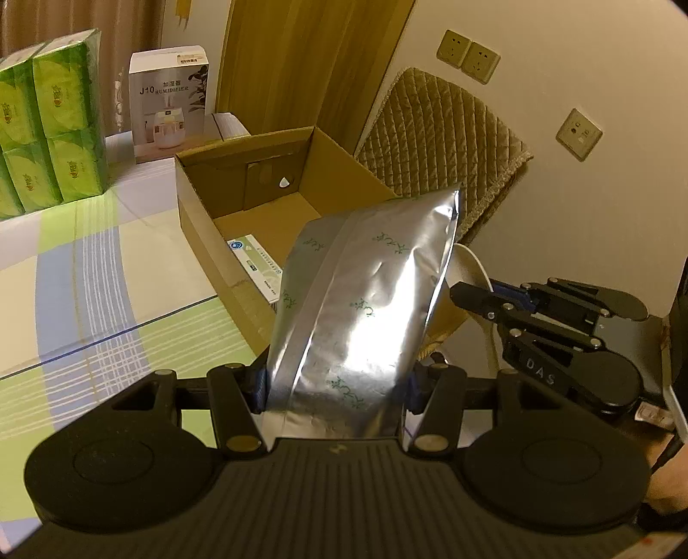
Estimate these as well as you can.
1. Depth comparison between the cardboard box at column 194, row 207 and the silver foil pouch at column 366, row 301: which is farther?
the cardboard box
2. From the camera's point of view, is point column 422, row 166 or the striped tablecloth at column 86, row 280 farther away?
point column 422, row 166
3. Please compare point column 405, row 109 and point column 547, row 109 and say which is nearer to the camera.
point column 547, row 109
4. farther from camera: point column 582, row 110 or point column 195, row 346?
point column 582, row 110
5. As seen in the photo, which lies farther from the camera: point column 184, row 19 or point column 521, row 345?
point column 184, row 19
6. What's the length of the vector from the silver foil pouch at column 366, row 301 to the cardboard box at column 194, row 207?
26.6 cm
